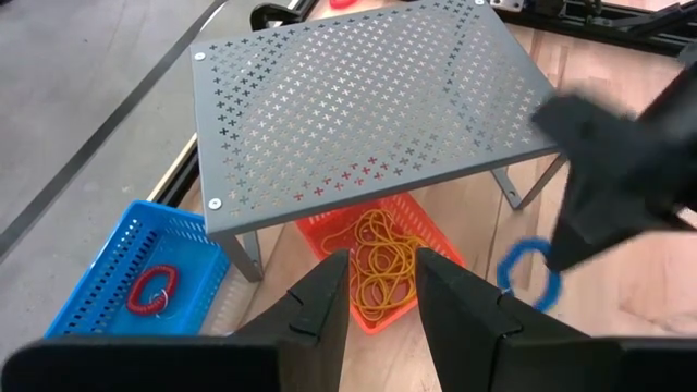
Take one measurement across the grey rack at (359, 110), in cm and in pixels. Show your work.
Actual size ≈ 30.3 cm
Edge pixels: (200, 167), (550, 92)
Apparent size = √((550 - 200)² + (167 - 92)²) = 358 px
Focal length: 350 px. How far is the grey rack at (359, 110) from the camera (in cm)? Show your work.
Distance from the camera = focal length × actual size / apparent size = 350 × 30.3 / 358 = 29.6 cm
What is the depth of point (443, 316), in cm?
8.2
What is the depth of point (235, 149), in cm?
28.5
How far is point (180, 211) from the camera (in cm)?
35.1
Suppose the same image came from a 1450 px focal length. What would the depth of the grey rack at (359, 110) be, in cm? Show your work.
Distance from the camera = focal length × actual size / apparent size = 1450 × 30.3 / 358 = 122.7 cm
